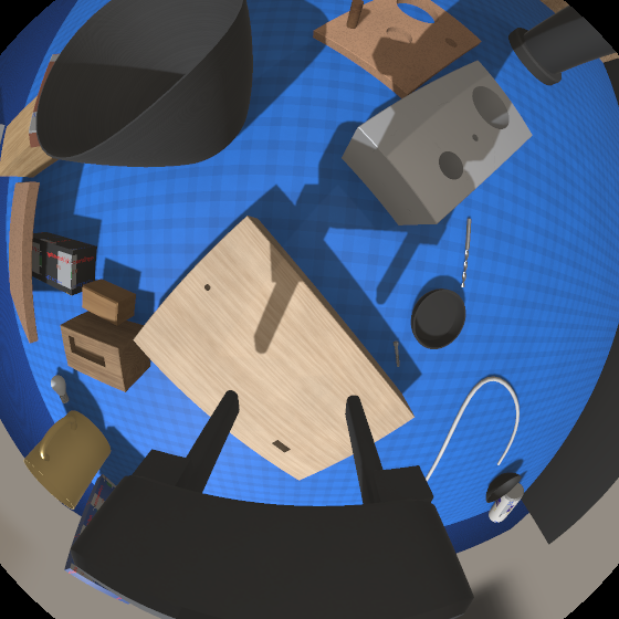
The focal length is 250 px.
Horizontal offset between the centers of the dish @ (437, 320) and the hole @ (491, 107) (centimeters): 17 cm
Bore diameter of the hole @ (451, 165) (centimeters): 2 cm
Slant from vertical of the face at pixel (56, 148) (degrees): 1 degree
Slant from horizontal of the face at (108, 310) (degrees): 0 degrees
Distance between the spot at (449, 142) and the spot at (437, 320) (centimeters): 15 cm
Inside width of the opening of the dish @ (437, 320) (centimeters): 5 cm
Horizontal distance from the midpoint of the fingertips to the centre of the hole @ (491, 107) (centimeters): 24 cm
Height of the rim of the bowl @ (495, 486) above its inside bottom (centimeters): 2 cm
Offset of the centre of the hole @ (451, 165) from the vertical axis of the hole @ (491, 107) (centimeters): 7 cm
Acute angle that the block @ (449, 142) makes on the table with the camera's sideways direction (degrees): 42 degrees
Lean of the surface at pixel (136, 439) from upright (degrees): 90 degrees
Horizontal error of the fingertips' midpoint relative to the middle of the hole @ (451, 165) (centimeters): 17 cm
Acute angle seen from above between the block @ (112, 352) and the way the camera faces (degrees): 74 degrees
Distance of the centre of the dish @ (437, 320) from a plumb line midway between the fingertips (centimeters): 13 cm
